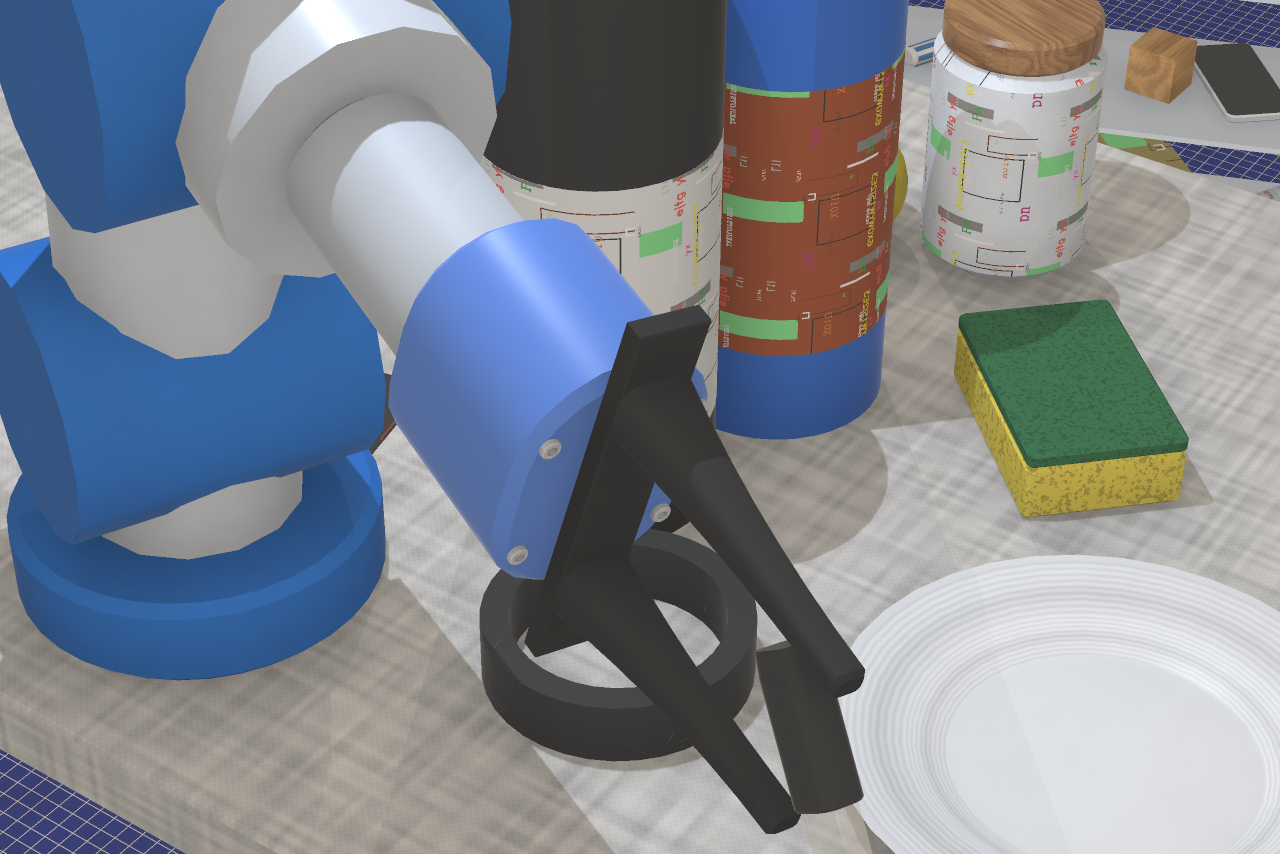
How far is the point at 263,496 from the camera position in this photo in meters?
0.912

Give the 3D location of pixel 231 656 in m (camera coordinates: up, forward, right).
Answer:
(-0.079, 0.905, -0.141)

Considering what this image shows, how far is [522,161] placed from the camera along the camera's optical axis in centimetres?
88.0

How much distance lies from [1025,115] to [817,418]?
155mm

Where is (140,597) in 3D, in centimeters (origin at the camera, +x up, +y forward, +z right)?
(-5.8, 89.4, -17.0)

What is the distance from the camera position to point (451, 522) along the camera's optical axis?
0.983 metres

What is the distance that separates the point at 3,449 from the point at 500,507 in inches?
19.35

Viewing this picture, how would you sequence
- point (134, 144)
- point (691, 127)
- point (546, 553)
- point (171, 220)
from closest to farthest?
point (546, 553), point (134, 144), point (171, 220), point (691, 127)

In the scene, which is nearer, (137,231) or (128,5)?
(128,5)

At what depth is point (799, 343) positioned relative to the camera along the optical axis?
0.999 meters

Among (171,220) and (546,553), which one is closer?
(546,553)

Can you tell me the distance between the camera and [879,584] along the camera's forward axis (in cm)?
95.6

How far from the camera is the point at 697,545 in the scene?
3.068 ft

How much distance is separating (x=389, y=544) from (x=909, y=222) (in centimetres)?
30.9

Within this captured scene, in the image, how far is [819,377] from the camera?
3.318ft

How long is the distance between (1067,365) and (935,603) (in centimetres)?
13.9

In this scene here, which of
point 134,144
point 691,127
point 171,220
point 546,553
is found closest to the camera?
point 546,553

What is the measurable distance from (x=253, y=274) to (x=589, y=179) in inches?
4.58

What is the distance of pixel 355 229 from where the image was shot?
2.023 feet

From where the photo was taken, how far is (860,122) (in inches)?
37.40

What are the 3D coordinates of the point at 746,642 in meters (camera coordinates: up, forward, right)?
(-0.073, 0.894, 0.036)

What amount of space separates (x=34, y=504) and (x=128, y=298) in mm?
129
